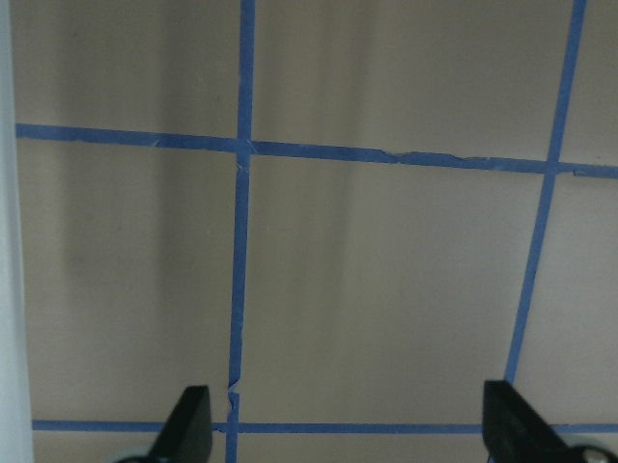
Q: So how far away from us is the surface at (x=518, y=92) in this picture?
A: 334 mm
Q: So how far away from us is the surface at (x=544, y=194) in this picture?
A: 356 mm
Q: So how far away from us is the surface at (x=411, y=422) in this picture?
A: 401 mm
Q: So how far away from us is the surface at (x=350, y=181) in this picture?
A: 341 mm
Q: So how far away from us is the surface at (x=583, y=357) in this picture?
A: 398 mm
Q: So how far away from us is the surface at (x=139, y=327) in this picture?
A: 358 mm
